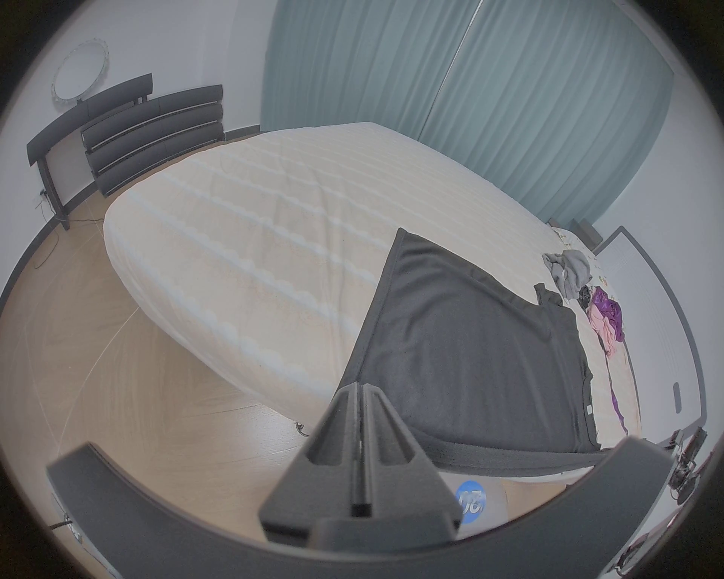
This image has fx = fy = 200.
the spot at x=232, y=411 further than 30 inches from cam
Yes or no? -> No
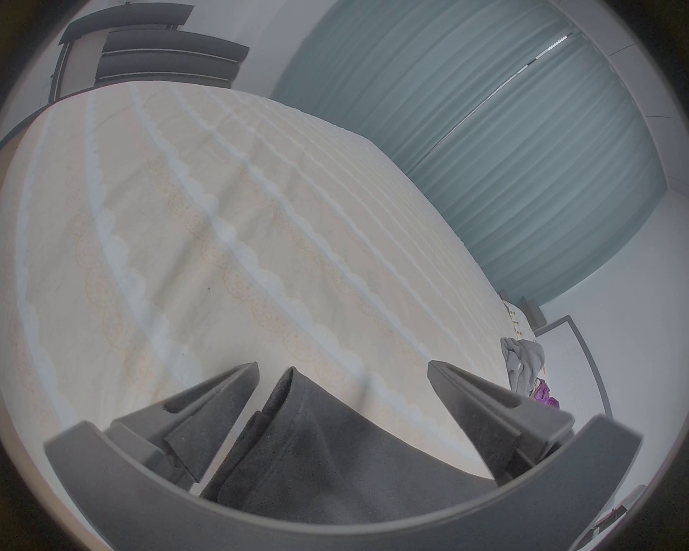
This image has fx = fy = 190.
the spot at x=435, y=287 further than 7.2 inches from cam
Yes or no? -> Yes
